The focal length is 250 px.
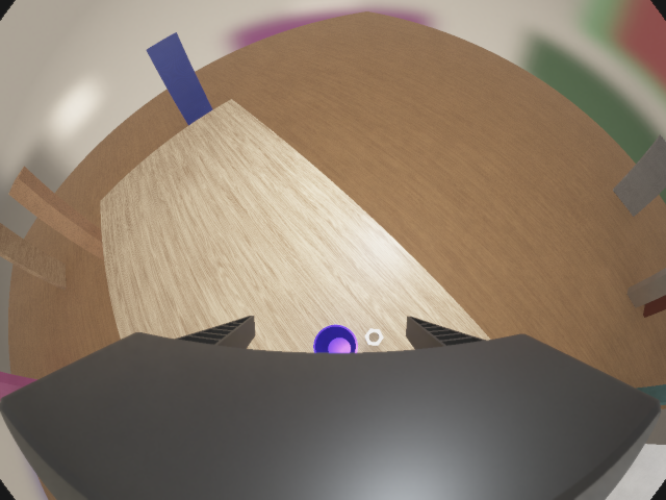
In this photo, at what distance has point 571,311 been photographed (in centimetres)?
104.4

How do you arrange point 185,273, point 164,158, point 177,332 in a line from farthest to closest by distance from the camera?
1. point 164,158
2. point 185,273
3. point 177,332

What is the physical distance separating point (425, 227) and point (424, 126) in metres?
0.961

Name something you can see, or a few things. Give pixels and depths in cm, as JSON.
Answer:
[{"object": "nut", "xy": [374, 331], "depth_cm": 46.8}, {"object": "cup", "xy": [335, 341], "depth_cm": 47.9}]

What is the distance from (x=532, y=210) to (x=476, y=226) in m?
0.545

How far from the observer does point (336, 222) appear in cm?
59.8

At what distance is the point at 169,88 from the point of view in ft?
5.379

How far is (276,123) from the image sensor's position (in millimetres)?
1923

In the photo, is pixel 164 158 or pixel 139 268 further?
pixel 164 158

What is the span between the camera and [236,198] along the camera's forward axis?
2.173ft

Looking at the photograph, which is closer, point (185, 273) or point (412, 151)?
point (185, 273)

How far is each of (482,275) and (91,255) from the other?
311.9 centimetres

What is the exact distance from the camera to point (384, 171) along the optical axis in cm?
158.2

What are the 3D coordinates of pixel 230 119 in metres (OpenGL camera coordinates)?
(-0.407, 0.519, -0.849)

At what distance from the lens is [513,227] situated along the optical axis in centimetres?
132.6

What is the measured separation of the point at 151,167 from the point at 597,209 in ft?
10.224

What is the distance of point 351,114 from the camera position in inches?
74.20

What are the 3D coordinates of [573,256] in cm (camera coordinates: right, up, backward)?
(168.9, -4.7, -118.5)
